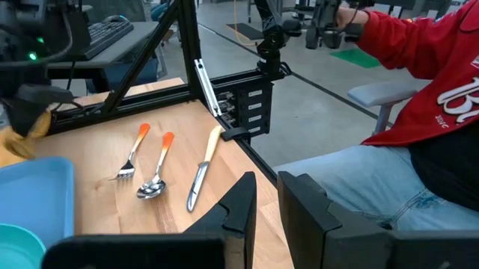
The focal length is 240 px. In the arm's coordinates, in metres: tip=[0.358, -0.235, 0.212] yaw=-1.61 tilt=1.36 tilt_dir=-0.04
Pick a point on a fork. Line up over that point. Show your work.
Fork: at (127, 170)
Spot straight below the gripper: below the picture
Error right in the picture ≈ -0.209 m
Error up in the picture ≈ 0.240 m
Picture right, in the arm's axes = (cos(yaw), sin(yaw)) = (cos(-1.61), sin(-1.61)) = (-0.039, -0.999)
Picture up, in the arm's axes = (-sin(yaw), cos(yaw)) = (0.999, -0.039)
Move = error right × picture right + error up × picture up = -0.209 × (-0.039, -0.999) + 0.240 × (0.999, -0.039) = (0.248, 0.199) m
Goal = tip + move = (0.358, -0.235) + (0.248, 0.199) = (0.606, -0.036) m
Length of the move = √(0.248² + 0.199²) = 0.318 m
Lined up before moving (within 0.02 m)? 0.318 ≥ 0.02, so no
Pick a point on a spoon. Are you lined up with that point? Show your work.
Spoon: at (150, 190)
Spot straight below the gripper: below the picture
Error right in the picture ≈ -0.150 m
Error up in the picture ≈ 0.188 m
Picture right, in the arm's axes = (cos(yaw), sin(yaw)) = (cos(-1.61), sin(-1.61)) = (-0.039, -0.999)
Picture up, in the arm's axes = (-sin(yaw), cos(yaw)) = (0.999, -0.039)
Move = error right × picture right + error up × picture up = -0.150 × (-0.039, -0.999) + 0.188 × (0.999, -0.039) = (0.194, 0.143) m
Goal = tip + move = (0.358, -0.235) + (0.194, 0.143) = (0.552, -0.092) m
Length of the move = √(0.194² + 0.143²) = 0.241 m
Lined up (within 0.02 m)? 0.241 ≥ 0.02, so no
